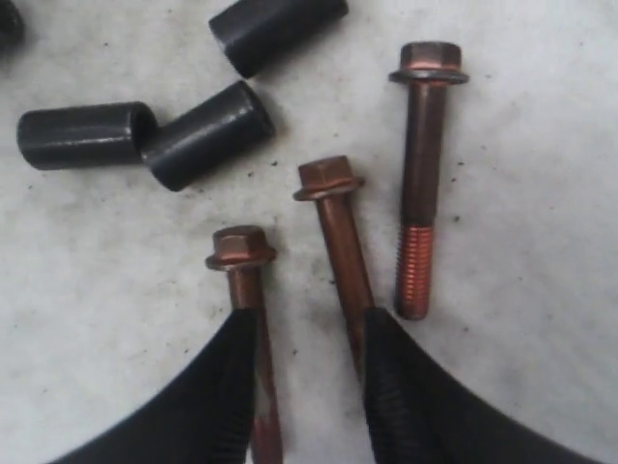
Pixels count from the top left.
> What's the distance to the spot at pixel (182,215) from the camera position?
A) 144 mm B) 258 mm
A) 144 mm
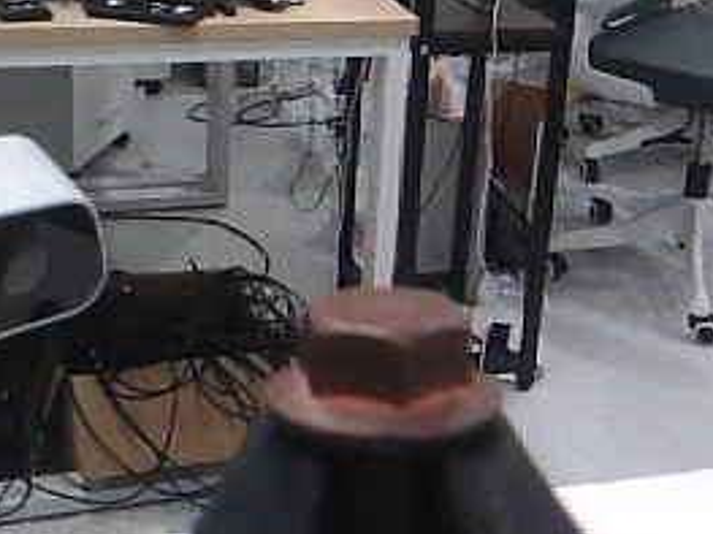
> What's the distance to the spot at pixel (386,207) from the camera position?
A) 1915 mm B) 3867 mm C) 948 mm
A) 1915 mm
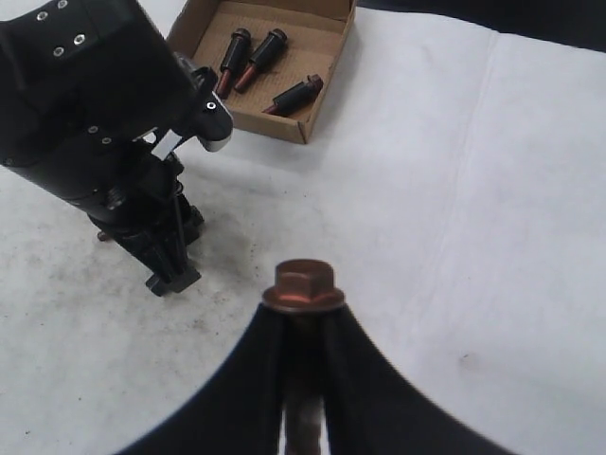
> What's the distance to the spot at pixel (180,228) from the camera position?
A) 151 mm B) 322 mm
B) 322 mm
